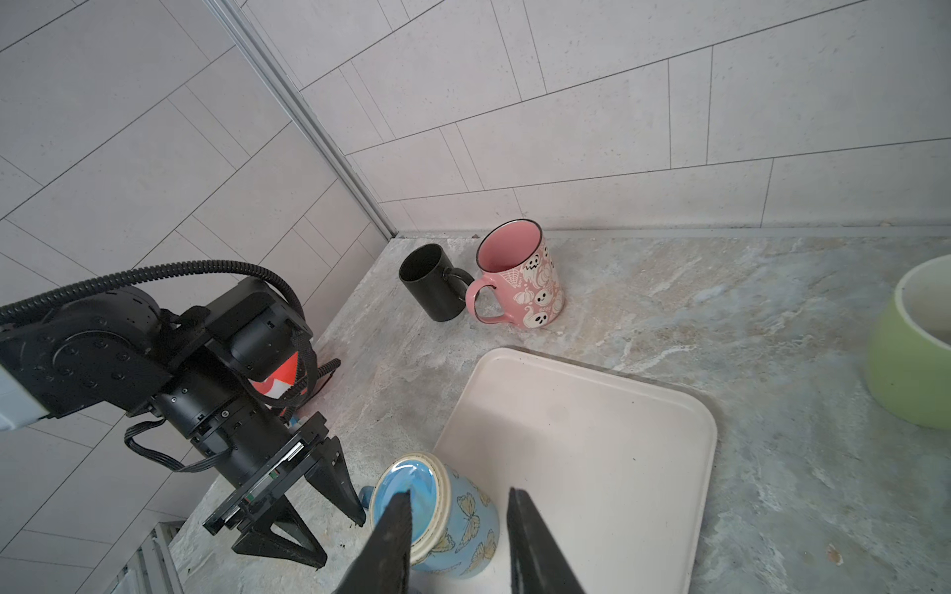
If someone said the camera shows the black mug near column 437, row 283 on the gripper's left, would you disagree or agree? Answer: agree
To close the horizontal gap between the pink ghost mug near column 530, row 285 and the gripper by moving only the gripper, should it be shifted right or left? Answer: right
A caption banner slides in from one edge of the photo. From which edge, bottom or top, must it come to cover the black mug near column 437, row 283 before the blue mug near column 453, row 510? Answer: top
